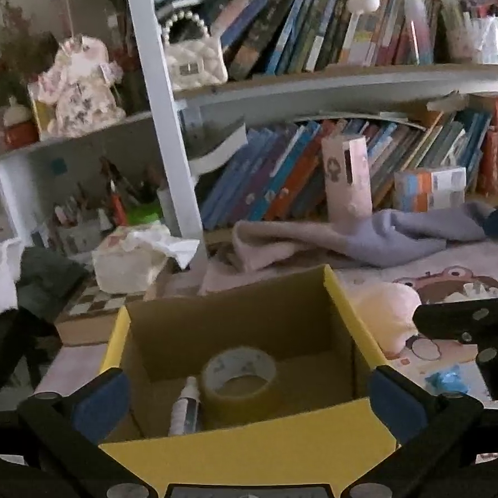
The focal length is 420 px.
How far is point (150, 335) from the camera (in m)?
0.478
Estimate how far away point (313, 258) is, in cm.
73.9
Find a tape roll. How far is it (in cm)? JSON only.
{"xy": [232, 401], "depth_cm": 40.7}
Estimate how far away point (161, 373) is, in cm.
50.0
